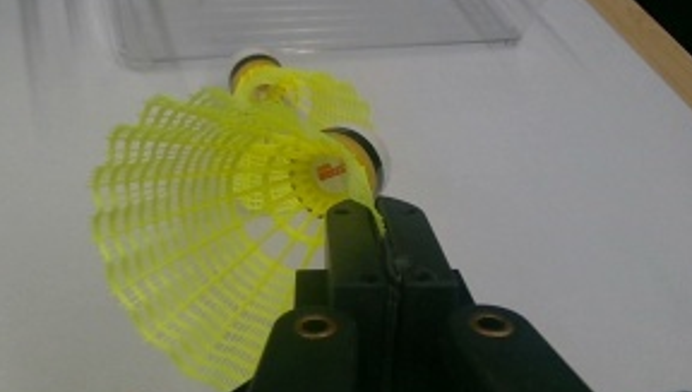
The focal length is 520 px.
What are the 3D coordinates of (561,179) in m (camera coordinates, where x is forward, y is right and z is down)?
(0.284, 0.115, -0.009)

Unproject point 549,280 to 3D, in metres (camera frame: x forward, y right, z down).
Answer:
(0.240, 0.092, 0.038)

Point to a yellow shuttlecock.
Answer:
(215, 244)

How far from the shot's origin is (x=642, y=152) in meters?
0.317

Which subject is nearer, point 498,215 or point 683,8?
point 498,215

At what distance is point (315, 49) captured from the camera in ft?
0.963

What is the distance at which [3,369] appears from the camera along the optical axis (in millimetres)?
160

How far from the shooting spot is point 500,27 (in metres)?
0.334

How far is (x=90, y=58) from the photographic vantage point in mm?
248

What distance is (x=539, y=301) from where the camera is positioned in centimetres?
23.1

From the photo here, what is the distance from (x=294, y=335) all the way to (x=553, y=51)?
34.6cm

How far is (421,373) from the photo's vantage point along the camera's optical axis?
7.9cm

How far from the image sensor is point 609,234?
26.8 centimetres

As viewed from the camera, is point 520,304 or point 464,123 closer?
point 520,304

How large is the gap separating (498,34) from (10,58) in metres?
0.276

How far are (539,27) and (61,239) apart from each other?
33.1cm

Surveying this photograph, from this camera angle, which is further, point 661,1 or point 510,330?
point 661,1

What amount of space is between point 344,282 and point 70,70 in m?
0.219
